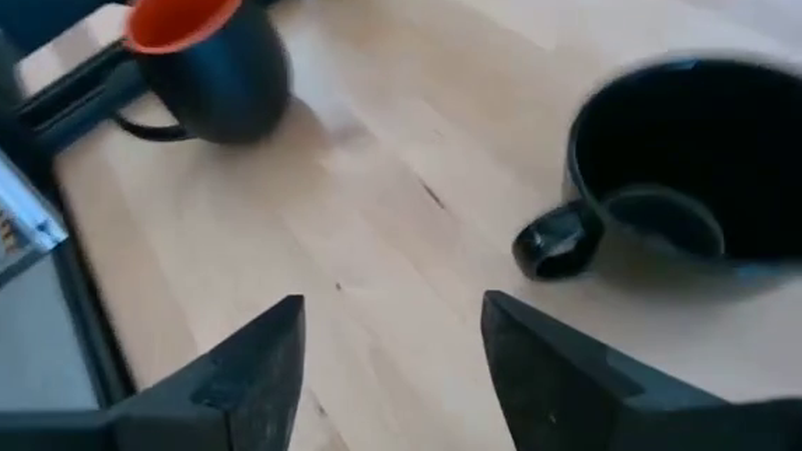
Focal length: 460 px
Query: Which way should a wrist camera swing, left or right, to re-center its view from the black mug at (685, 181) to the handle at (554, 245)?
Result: left
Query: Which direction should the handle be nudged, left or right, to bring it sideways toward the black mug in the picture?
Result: right
